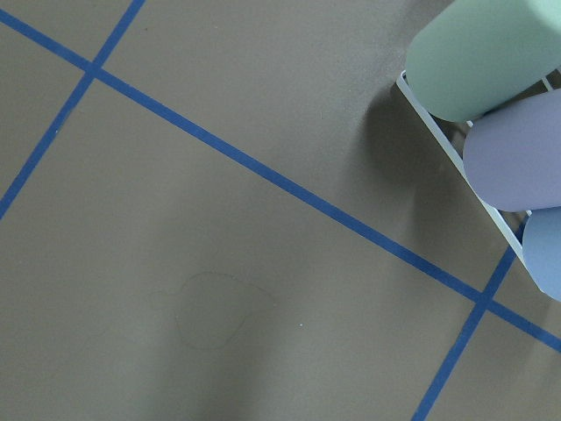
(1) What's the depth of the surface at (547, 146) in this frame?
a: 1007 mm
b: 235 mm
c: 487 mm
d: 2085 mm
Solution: b: 235 mm
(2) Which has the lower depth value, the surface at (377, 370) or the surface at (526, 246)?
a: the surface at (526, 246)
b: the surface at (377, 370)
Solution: a: the surface at (526, 246)
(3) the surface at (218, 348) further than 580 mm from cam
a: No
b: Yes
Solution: a: No
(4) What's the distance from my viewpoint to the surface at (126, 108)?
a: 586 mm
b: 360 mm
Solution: b: 360 mm
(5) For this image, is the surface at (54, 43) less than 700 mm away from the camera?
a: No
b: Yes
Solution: b: Yes
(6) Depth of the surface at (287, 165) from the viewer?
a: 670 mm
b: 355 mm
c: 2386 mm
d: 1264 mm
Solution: b: 355 mm
